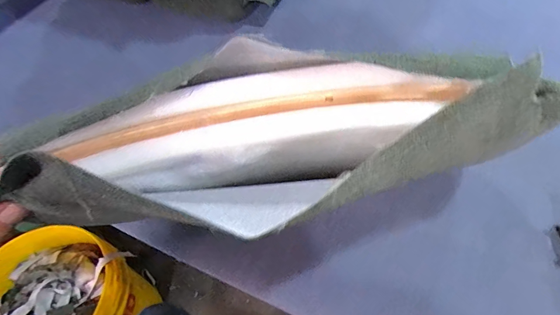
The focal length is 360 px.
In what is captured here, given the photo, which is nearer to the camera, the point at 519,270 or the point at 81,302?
the point at 519,270

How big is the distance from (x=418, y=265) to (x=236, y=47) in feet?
0.946

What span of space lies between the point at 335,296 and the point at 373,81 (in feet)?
0.779

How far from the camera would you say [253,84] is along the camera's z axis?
247 millimetres

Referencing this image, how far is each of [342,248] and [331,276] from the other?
0.031m

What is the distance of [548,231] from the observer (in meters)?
0.355

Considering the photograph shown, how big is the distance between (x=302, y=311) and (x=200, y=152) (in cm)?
22.6

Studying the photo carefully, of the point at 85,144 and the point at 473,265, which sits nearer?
the point at 85,144

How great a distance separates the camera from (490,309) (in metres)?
0.334

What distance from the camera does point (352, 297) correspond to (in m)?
0.368

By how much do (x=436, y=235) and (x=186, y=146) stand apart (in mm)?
283

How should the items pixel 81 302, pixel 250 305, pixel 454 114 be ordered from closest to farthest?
pixel 454 114
pixel 81 302
pixel 250 305

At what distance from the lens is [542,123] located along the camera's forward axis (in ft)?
0.786

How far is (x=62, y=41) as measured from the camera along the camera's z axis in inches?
27.86

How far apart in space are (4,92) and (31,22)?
0.436ft

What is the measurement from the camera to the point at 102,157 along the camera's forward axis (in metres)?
0.254

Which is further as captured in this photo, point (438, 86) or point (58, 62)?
point (58, 62)

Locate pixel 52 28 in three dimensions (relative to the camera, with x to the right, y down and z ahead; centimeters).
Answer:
(-41.3, -23.6, 69.6)

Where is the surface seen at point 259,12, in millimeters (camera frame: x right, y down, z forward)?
(-32, -239, 595)

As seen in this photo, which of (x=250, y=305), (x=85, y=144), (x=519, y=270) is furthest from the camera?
(x=250, y=305)

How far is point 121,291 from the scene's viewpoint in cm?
85.3

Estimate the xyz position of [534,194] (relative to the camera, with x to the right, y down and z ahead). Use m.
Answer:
(0.290, 0.042, 0.378)

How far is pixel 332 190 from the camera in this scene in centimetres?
19.9
